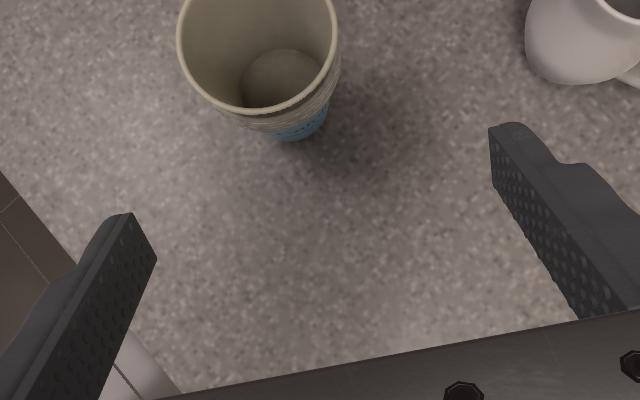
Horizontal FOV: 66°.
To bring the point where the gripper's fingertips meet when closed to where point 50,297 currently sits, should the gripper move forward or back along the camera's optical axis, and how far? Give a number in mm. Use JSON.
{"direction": "back", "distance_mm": 30}

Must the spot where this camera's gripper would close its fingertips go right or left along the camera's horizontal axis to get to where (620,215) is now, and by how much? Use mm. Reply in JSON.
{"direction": "right", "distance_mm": 62}

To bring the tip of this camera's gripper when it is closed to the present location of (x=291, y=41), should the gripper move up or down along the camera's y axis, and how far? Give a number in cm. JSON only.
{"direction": "up", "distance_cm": 10.0}

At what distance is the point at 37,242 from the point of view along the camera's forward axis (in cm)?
131.1

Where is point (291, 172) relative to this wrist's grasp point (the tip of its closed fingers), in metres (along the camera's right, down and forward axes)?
(-0.017, -0.019, 0.194)

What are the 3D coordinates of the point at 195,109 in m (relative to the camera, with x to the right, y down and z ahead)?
(-0.091, -0.066, 0.359)

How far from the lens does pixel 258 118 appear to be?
24.6 centimetres

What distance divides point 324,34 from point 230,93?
0.232 feet

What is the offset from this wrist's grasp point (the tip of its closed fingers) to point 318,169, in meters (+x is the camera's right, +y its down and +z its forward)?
(0.002, -0.021, 0.193)

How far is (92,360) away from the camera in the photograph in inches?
4.73

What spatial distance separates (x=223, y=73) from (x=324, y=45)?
0.206 feet

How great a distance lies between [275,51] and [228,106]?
108 mm

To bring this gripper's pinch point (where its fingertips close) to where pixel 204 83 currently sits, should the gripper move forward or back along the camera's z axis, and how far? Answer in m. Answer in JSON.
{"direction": "forward", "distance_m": 0.097}

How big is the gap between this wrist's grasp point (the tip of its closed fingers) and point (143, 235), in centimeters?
5.6

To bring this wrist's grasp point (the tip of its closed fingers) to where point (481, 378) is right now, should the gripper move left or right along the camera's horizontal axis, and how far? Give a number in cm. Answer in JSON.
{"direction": "right", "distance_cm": 2.3}

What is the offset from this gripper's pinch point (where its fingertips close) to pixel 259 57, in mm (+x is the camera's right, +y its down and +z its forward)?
(-37, -93, 171)

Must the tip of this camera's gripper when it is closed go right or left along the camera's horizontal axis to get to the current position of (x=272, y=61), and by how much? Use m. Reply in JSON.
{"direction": "left", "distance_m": 0.028}

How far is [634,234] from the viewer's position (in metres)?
0.092

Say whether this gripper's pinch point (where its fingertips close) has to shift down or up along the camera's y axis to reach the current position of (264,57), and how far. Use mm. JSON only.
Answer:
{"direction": "up", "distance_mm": 93}

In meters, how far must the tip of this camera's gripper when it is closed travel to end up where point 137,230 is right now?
0.056
